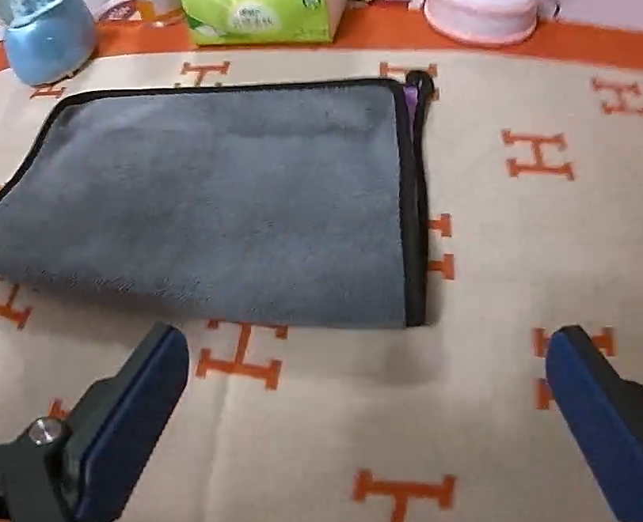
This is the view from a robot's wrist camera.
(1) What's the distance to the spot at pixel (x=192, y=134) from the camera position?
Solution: ~32.6 centimetres.
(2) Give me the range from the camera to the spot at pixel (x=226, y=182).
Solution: ~29.4 centimetres.
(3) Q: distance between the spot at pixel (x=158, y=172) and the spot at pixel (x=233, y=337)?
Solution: ~12.6 centimetres.
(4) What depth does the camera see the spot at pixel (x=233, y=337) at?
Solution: ~25.4 centimetres.
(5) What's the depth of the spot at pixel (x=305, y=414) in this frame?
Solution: ~22.8 centimetres.
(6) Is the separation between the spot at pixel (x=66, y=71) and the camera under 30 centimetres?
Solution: No.
